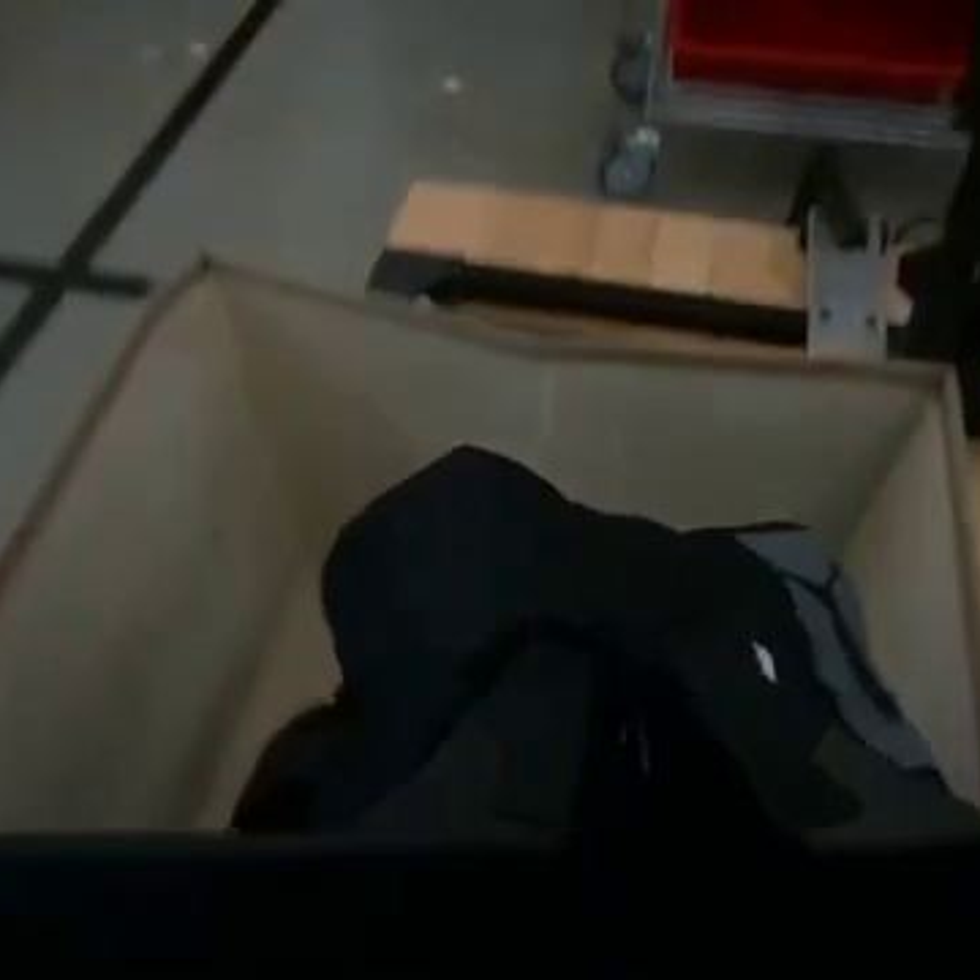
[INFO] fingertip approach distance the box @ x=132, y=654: 17 cm
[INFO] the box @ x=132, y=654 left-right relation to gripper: Left
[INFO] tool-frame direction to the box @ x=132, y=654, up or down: Down
